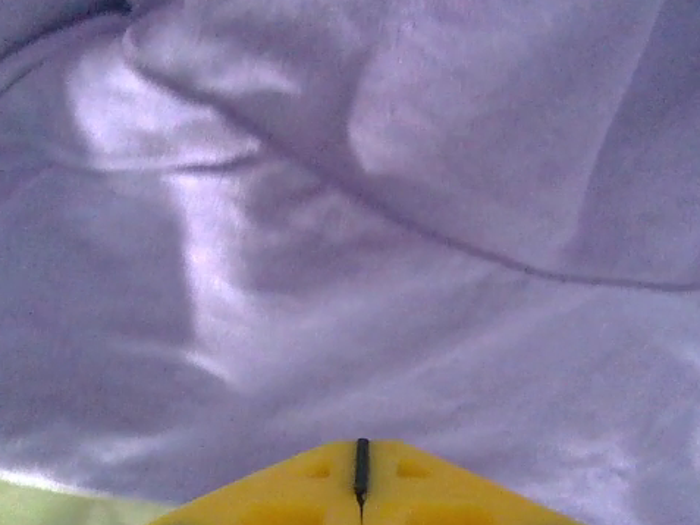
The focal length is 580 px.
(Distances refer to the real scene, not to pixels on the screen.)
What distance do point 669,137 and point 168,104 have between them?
0.357 ft

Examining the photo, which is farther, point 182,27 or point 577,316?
point 577,316

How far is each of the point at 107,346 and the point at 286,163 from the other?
63 millimetres

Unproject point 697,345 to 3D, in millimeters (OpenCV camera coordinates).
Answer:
(98, 23, 160)

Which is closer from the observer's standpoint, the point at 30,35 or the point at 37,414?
the point at 30,35

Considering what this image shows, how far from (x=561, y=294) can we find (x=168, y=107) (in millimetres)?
103

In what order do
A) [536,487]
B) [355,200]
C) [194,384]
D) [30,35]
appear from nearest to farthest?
[30,35] < [355,200] < [194,384] < [536,487]

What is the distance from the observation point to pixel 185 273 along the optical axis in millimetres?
132

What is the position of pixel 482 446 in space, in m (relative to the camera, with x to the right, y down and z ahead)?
(0.039, 0.055, 0.171)

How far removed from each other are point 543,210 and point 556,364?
0.160 feet

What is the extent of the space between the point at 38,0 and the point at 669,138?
0.13m

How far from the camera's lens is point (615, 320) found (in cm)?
15.3

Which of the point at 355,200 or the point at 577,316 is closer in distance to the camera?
the point at 355,200

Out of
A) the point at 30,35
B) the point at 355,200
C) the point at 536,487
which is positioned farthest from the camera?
the point at 536,487

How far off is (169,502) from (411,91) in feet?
0.41

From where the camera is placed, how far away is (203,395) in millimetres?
150

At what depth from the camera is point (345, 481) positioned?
0.250 ft

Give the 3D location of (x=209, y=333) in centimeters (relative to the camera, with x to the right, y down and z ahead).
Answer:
(-3.4, 1.7, 14.0)

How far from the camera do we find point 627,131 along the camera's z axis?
0.13m

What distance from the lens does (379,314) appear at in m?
0.14

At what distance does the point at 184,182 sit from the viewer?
0.12m

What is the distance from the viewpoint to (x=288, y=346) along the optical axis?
14.5cm

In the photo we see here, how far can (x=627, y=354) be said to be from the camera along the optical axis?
0.522 feet
